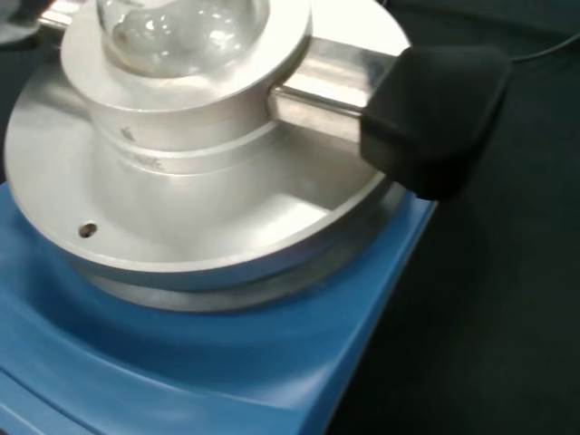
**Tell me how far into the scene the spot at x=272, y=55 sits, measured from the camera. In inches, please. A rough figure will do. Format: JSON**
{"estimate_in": 6}

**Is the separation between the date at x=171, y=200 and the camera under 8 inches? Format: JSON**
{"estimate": null}

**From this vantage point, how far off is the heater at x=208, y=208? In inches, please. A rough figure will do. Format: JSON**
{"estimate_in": 6}

